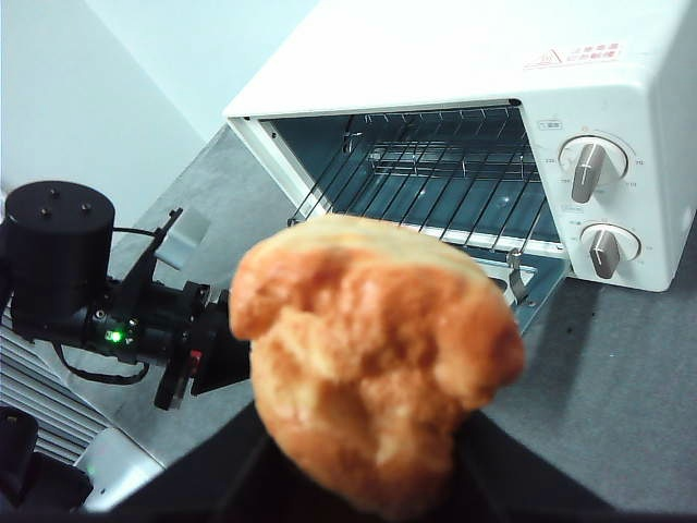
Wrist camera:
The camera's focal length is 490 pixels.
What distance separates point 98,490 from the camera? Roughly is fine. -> 511 mm
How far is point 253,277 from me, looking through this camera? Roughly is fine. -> 82 mm
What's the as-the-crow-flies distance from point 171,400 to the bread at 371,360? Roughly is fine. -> 342 mm
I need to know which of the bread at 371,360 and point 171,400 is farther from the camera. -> Point 171,400
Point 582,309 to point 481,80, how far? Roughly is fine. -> 207 mm
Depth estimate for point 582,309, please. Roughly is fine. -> 394 mm
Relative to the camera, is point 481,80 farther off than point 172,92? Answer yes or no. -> No
